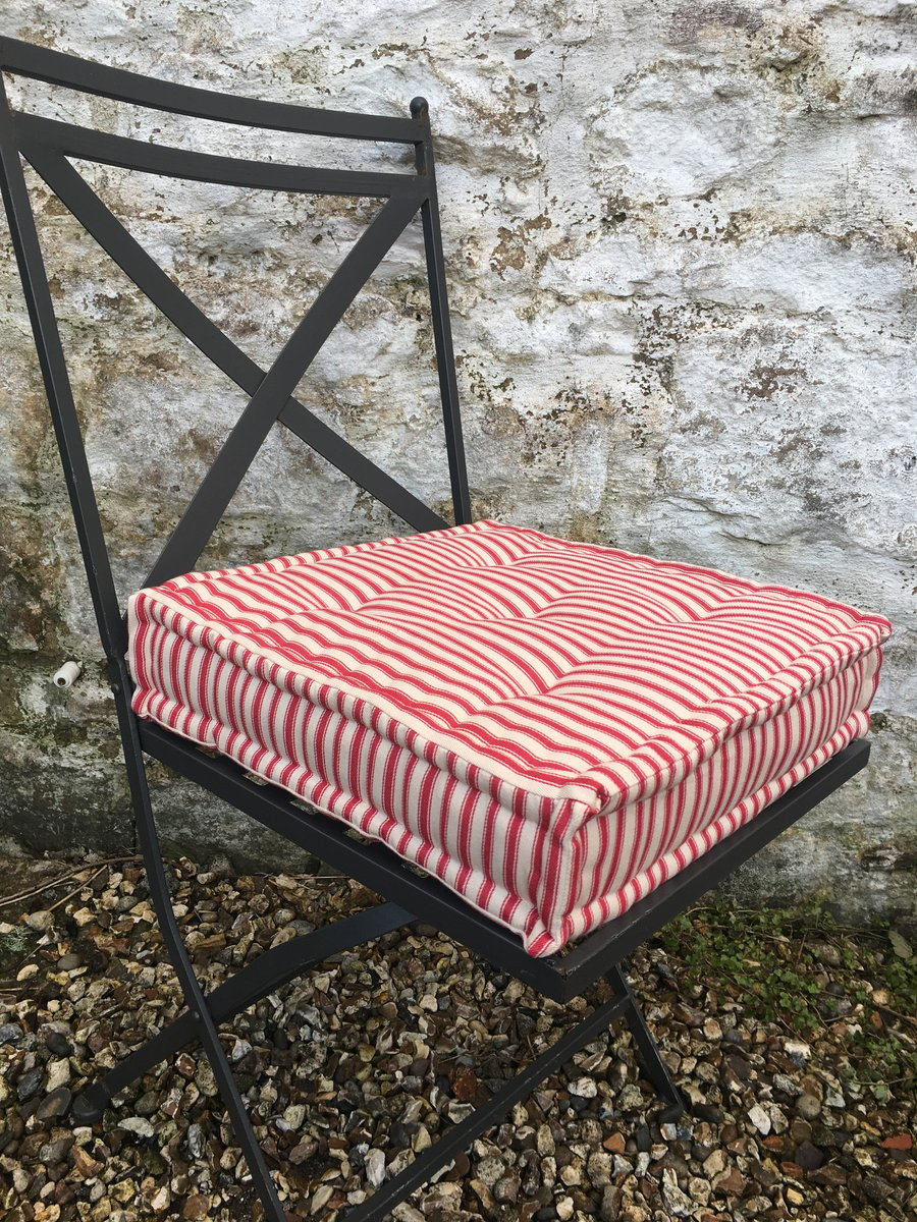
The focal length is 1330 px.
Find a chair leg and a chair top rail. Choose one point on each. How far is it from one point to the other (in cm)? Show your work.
Chair leg: pixel (239, 997), depth ≈ 101.3 cm
Chair top rail: pixel (208, 163), depth ≈ 107.6 cm
Difference across the image ≈ 65.8 cm
Depth difference = 107.6 − 101.3 = 6.3 cm
Distance = √(difference across the image² + depth difference²) = √(65.8² + 6.3²) = 66.1 cm
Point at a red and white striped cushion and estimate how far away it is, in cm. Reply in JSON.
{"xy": [508, 705], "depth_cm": 82.4}
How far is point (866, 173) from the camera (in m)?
1.180
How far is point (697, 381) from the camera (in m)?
1.262
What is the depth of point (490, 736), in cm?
78.5
